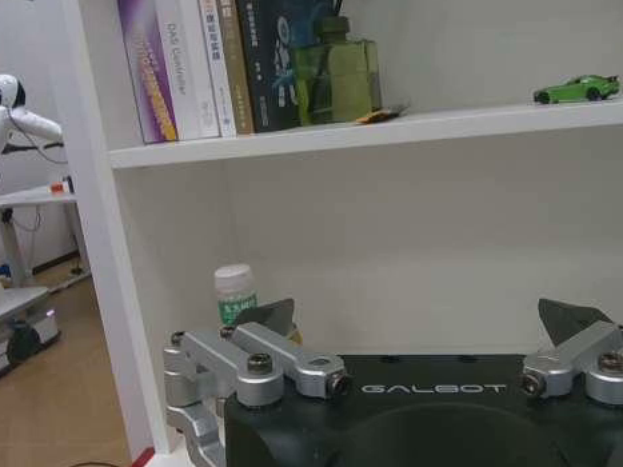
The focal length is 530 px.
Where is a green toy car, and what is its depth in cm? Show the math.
Position in the image: (575, 88)
Endpoints: (533, 92), (619, 86)
Apparent size = √((619 − 533)² + (92 − 86)²) = 86 px
Physical size ≈ 8.0 cm
Distance from the camera = focal length × physical size ÷ apparent size = 530 × 8.0 ÷ 86 = 49.3 cm
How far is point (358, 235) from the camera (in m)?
0.75
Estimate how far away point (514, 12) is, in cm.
66.0
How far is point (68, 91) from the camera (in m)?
0.78
